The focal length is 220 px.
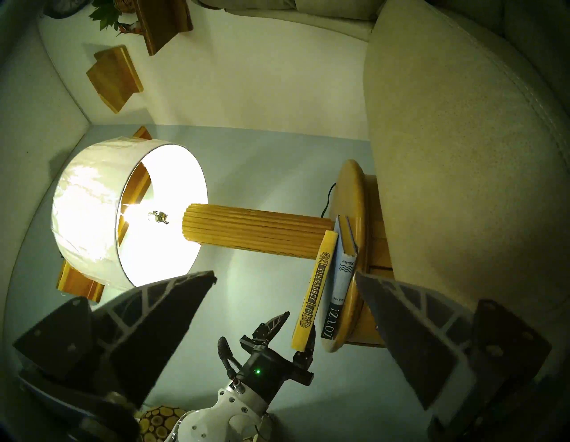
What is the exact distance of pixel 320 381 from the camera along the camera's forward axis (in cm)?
71.8

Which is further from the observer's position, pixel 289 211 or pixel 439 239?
pixel 289 211

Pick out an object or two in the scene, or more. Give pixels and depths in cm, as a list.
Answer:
- slightly raised yellow book (314, 287): 37.4 cm

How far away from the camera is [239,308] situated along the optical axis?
0.853 m

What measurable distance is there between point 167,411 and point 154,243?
63.6 cm

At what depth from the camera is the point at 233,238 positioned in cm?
58.3

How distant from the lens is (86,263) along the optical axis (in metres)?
0.478

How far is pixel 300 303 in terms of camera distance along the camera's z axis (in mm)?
856

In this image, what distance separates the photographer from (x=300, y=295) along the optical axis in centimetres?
87.2

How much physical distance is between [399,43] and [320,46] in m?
0.866

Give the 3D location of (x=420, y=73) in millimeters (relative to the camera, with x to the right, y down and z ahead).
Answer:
(111, -114, 151)

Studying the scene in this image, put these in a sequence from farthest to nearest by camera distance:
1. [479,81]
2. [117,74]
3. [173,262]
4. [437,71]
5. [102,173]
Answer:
[117,74] > [173,262] > [102,173] > [437,71] > [479,81]

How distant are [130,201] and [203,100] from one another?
71.0 cm

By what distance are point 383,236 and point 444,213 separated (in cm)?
26.5

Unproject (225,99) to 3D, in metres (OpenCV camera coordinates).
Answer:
(-0.324, -0.672, 1.187)

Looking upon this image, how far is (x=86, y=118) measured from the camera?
4.653 ft

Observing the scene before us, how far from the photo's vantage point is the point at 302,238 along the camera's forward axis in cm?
56.6

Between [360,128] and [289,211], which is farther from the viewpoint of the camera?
[360,128]
